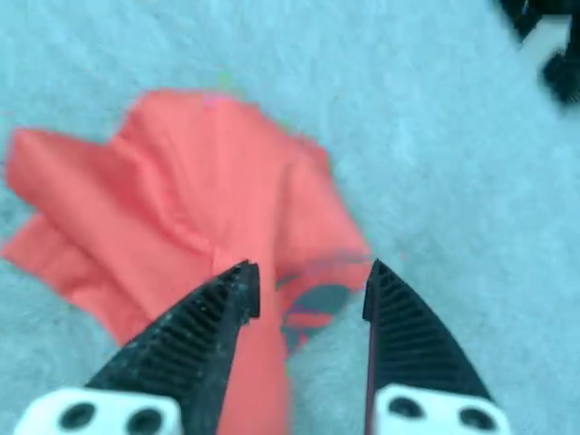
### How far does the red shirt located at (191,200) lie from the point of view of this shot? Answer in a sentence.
The camera is separated from the red shirt located at (191,200) by 202 mm.

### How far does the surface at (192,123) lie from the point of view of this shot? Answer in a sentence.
The camera is separated from the surface at (192,123) by 203 mm.

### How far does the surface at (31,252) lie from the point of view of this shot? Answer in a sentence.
The camera is separated from the surface at (31,252) by 193 mm.

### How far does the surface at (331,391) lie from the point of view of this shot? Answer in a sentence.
The camera is separated from the surface at (331,391) by 249 mm.

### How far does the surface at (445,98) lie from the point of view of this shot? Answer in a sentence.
The camera is separated from the surface at (445,98) by 253 mm.

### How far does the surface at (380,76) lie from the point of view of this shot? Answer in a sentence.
The camera is separated from the surface at (380,76) by 241 mm.

